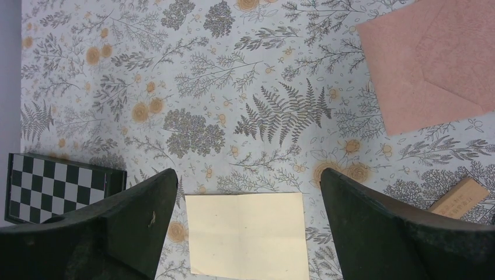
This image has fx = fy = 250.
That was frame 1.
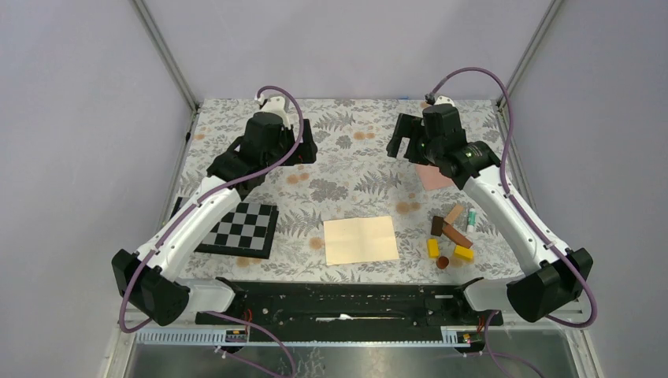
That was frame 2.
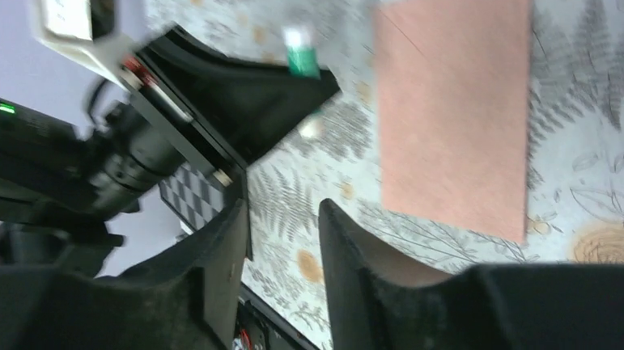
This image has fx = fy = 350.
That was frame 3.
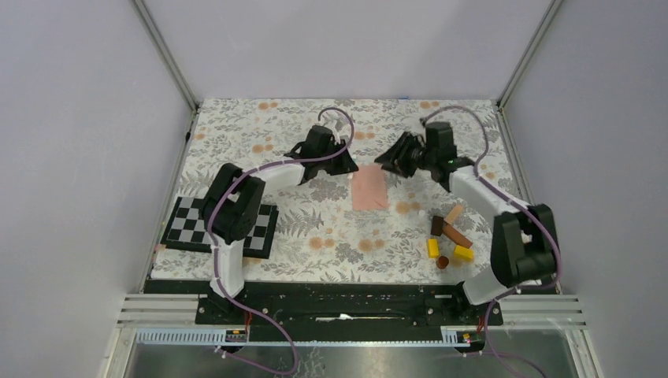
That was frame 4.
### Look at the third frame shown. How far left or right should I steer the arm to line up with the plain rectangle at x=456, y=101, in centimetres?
Right 11.5 centimetres.

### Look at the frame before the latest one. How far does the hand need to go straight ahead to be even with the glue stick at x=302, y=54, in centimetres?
11.1 centimetres.

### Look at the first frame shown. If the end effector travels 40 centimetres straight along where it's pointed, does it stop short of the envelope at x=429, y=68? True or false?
False.

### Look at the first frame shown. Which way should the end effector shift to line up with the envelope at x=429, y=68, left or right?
Right.

